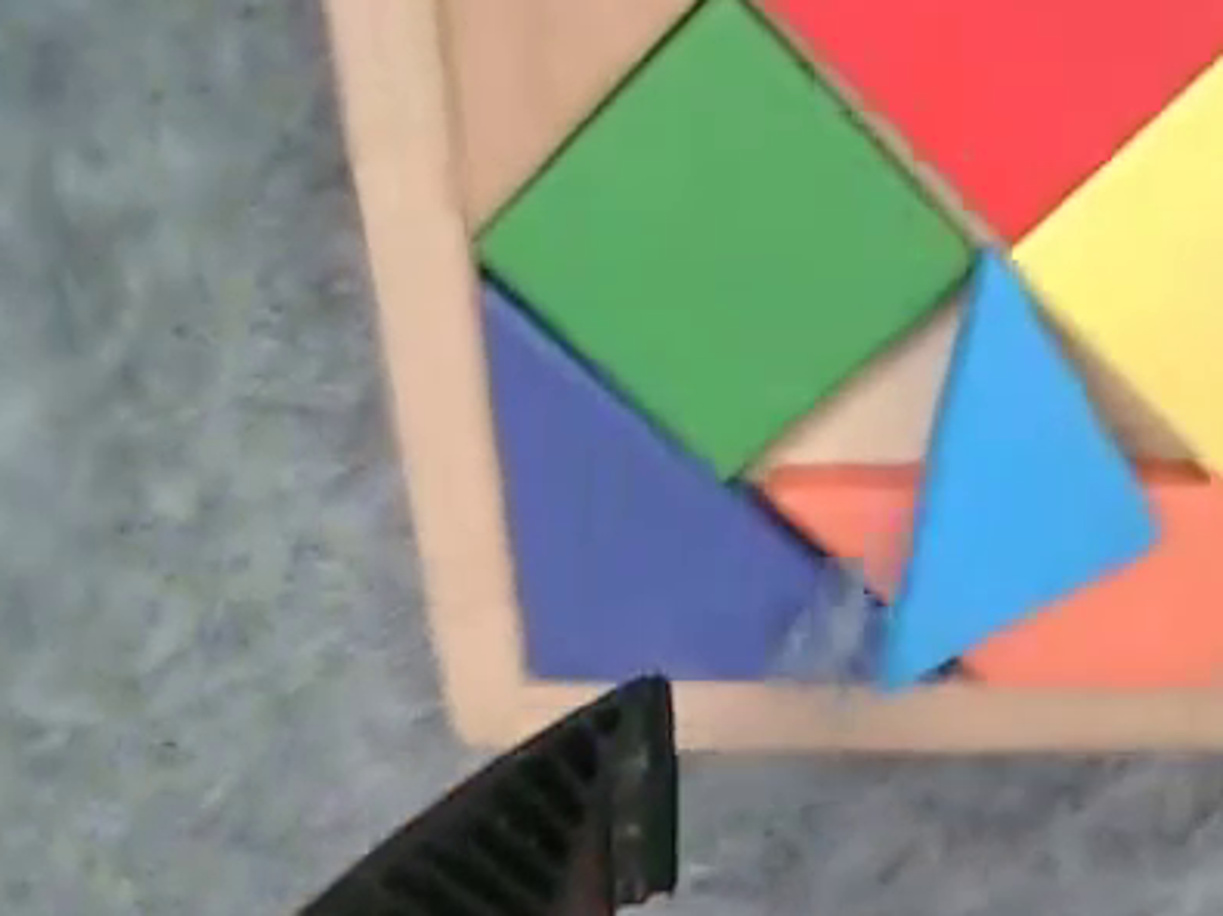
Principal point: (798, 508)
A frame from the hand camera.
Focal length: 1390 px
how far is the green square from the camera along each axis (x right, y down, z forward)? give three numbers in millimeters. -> (-7, -27, 135)
